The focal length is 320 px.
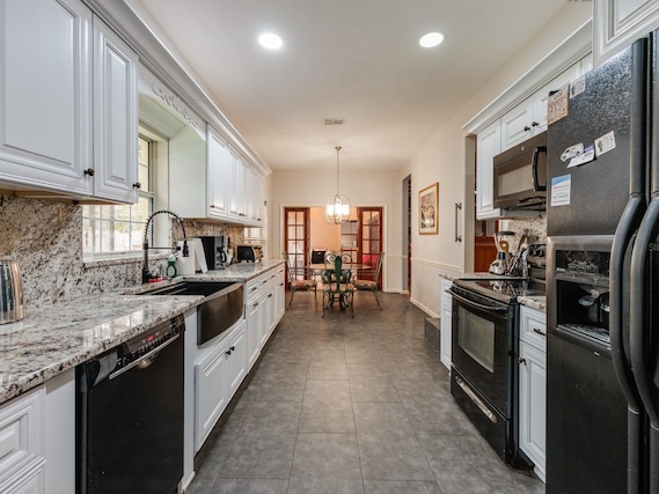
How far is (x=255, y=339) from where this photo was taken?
284cm

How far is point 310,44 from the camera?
2656mm

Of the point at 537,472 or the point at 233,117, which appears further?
the point at 233,117

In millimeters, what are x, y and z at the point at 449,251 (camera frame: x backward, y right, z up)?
(-4262, 1564, -62)

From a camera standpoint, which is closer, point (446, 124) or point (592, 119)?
point (592, 119)

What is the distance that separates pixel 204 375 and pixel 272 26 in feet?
8.08

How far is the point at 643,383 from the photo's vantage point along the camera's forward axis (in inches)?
32.0

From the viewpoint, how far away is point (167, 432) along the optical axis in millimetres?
1286

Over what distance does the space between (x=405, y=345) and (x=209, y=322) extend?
2555 mm

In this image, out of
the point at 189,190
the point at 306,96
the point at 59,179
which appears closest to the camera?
the point at 59,179

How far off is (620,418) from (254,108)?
4.08 m

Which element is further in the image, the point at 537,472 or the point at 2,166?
the point at 537,472

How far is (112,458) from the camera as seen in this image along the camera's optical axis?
0.96 m

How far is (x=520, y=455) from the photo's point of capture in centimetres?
171

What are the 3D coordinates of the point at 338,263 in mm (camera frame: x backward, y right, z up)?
(-4915, 134, -248)

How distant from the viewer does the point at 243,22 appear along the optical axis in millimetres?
2376

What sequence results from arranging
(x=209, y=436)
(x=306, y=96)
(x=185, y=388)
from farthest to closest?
1. (x=306, y=96)
2. (x=209, y=436)
3. (x=185, y=388)

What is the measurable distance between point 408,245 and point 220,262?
484 cm

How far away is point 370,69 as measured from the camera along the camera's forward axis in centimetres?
307

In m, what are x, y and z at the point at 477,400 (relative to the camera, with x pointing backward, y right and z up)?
(-2.02, 0.91, -0.95)

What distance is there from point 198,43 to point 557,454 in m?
3.39

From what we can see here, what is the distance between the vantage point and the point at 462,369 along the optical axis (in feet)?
7.41

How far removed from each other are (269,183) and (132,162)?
5.37 metres
